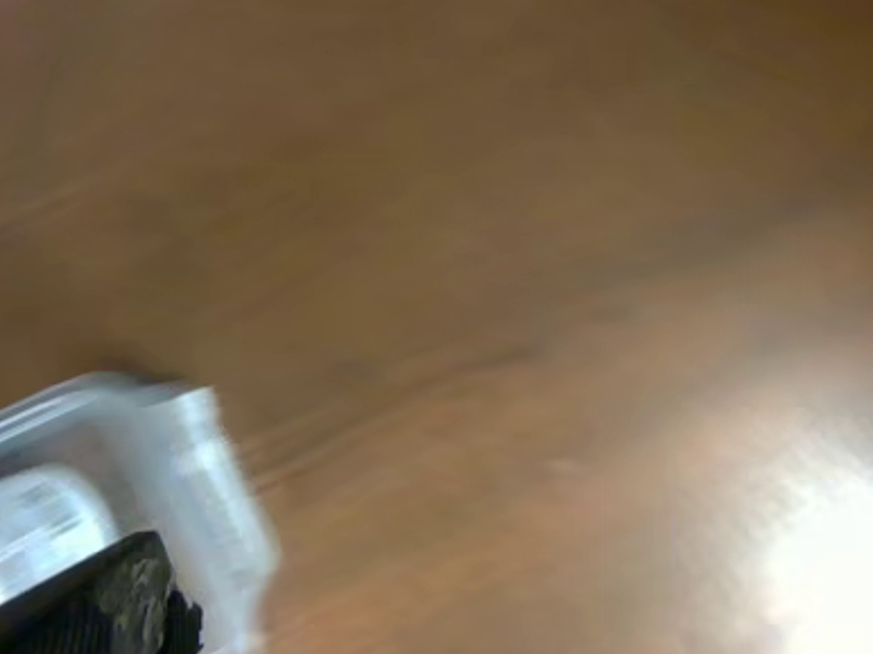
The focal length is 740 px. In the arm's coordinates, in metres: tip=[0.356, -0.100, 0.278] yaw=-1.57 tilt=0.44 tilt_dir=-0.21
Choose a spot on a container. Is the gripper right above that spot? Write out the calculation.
Container: pixel (107, 428)
Where the gripper would land: (470, 373)
Error right in the image ≈ -0.182 m
Error up in the image ≈ -0.029 m
Image right, in the arm's axes = (cos(yaw), sin(yaw)) = (cos(-1.57), sin(-1.57)) = (0.001, -1.000)
Image up, in the arm's axes = (-sin(yaw), cos(yaw)) = (1.000, 0.001)
Move = error right × image right + error up × image up = -0.182 × (0.001, -1.000) + (-0.029) × (1.000, 0.001) = (-0.029, 0.182) m
Target = tip + move = (0.356, -0.100) + (-0.029, 0.182) = (0.327, 0.082) m
Length of the move = √((-0.029)² + 0.182²) = 0.184 m
Lined up (within 0.02 m)? 0.184 ≥ 0.02, so no
